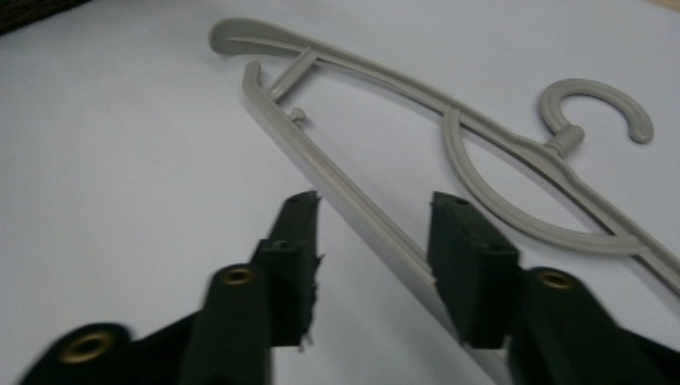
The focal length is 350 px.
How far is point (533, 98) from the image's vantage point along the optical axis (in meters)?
0.23

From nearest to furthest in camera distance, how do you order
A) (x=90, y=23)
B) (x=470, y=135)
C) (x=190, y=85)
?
(x=470, y=135) < (x=190, y=85) < (x=90, y=23)

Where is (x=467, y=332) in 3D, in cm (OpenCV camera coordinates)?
(2.8, 3.1, 7.6)

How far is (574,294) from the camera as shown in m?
0.06

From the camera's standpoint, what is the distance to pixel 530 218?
17.9 centimetres

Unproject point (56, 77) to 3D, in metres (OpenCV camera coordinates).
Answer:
(-0.207, -0.084, 0.253)

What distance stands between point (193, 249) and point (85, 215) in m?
0.07

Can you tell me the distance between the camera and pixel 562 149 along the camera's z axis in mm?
197

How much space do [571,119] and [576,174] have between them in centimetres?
4.5

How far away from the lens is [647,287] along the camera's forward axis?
0.530 ft

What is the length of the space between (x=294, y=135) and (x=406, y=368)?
0.14 metres

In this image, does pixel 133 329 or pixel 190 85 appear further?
pixel 190 85

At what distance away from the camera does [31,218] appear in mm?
191

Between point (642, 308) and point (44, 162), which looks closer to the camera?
point (642, 308)

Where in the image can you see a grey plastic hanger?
(321, 170)

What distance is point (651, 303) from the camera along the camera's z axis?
0.517 feet

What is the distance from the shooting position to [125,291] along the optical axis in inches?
6.61

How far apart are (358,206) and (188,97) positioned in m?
0.14
